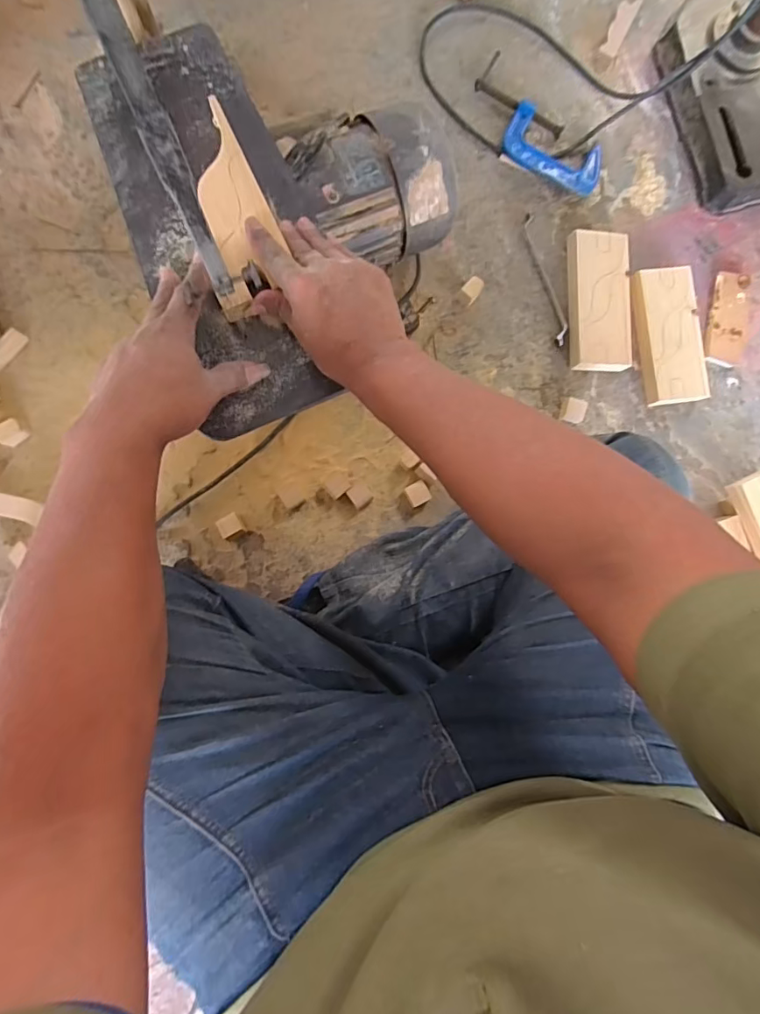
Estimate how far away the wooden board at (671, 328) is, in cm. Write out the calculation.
Opposite edges: (658, 268), (678, 404)
Physical size across the view ≈ 18.6 cm
Size in the image = √((678 - 658)² + (404 - 268)²) = 137 px
Focal length ≈ 510 px
Depth = focal length × physical size / size in the image = 510 × 18.6 / 137 = 69.2 cm
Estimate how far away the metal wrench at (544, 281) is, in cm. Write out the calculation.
Opposite edges: (525, 214), (564, 345)
Physical size across the view ≈ 18.2 cm
Size in the image = √((564 - 525)² + (345 - 214)²) = 137 px
Depth = focal length × physical size / size in the image = 510 × 18.2 / 137 = 67.8 cm
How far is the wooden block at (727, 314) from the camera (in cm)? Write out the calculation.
Opposite edges: (737, 273), (721, 367)
Physical size across the view ≈ 13.2 cm
Size in the image = √((737 - 721)² + (367 - 273)²) = 95 px
Depth = focal length × physical size / size in the image = 510 × 13.2 / 95 = 70.9 cm
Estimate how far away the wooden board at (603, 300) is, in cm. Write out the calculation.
Opposite edges: (597, 230), (601, 372)
Physical size across the view ≈ 18.8 cm
Size in the image = √((601 - 597)² + (372 - 230)²) = 142 px
Depth = focal length × physical size / size in the image = 510 × 18.8 / 142 = 67.5 cm
